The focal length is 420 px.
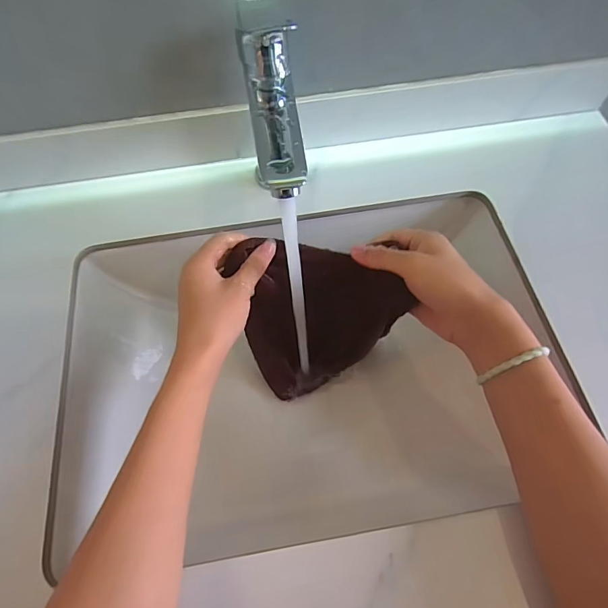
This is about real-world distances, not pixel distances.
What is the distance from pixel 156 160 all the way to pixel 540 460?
0.469 metres

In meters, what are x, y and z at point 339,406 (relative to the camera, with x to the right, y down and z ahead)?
(0.041, 0.120, 0.485)

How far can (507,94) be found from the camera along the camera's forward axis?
0.463m

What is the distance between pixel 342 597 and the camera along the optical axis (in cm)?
28.9

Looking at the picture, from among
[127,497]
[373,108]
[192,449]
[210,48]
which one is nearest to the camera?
[127,497]

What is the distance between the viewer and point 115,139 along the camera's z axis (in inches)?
17.58

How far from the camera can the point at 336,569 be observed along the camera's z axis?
298 mm

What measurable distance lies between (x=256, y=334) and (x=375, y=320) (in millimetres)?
132

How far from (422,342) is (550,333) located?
0.149 metres

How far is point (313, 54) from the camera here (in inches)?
17.76

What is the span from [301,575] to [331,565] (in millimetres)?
22

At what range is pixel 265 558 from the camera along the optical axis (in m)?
0.301

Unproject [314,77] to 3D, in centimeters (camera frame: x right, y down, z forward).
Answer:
(1.1, -24.0, 44.2)

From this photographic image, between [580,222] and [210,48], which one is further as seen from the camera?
[580,222]

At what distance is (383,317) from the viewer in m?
0.432

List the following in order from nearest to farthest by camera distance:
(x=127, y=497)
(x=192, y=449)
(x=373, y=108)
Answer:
1. (x=127, y=497)
2. (x=192, y=449)
3. (x=373, y=108)

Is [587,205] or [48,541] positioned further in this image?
[587,205]

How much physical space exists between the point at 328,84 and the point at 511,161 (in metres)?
0.219

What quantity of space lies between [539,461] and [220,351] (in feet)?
0.821

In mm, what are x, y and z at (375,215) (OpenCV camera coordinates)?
(90, -112, 523)

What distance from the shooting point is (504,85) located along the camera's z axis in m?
0.455

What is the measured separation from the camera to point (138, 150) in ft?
1.511
